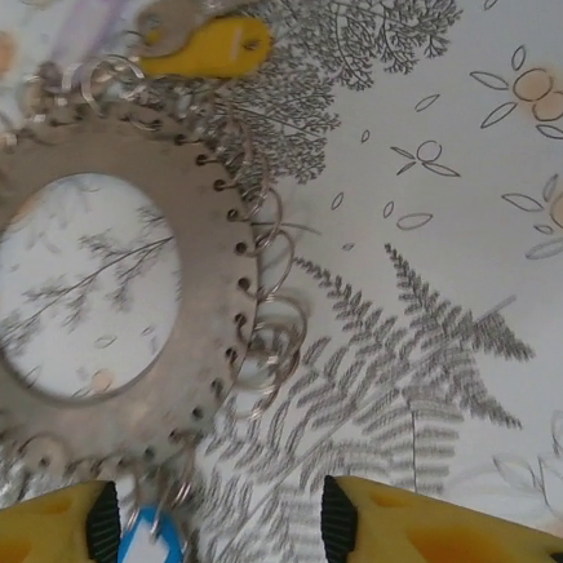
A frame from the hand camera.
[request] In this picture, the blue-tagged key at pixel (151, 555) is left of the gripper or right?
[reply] left
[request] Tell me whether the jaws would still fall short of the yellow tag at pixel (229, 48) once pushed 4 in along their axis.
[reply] yes
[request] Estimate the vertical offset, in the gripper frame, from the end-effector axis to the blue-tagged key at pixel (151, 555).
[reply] 0.075 m down
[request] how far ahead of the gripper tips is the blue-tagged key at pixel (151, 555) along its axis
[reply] roughly 0.049 m
